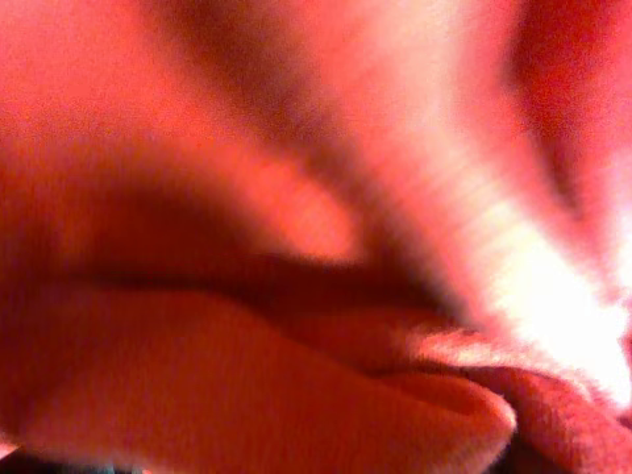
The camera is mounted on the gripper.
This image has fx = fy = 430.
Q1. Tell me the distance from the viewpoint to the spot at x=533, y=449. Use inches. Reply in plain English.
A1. The spot at x=533, y=449 appears at a camera distance of 2.7 inches.

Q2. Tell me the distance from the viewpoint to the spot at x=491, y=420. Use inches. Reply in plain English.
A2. The spot at x=491, y=420 appears at a camera distance of 2.6 inches.

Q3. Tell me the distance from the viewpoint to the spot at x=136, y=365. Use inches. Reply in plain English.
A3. The spot at x=136, y=365 appears at a camera distance of 2.4 inches.

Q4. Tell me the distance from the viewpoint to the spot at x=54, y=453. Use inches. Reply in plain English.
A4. The spot at x=54, y=453 appears at a camera distance of 2.2 inches.

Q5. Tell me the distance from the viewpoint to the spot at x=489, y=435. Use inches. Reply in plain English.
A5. The spot at x=489, y=435 appears at a camera distance of 2.5 inches.

